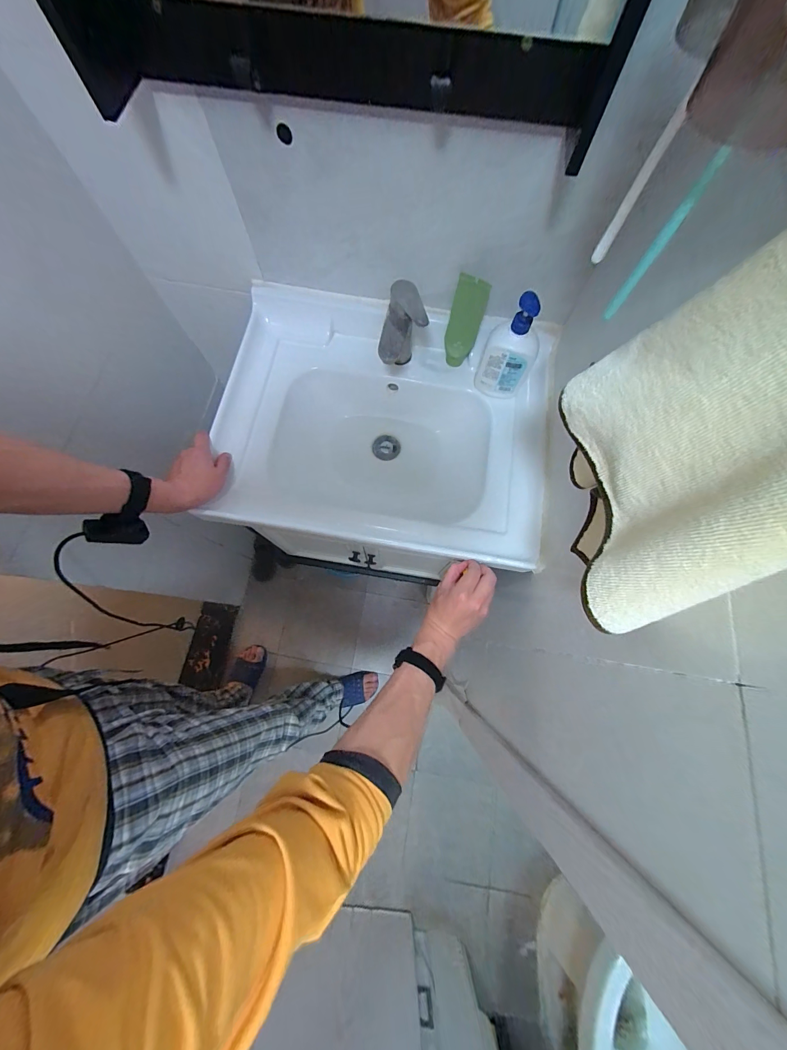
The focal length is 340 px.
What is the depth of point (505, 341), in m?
0.573
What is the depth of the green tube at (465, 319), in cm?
63.2
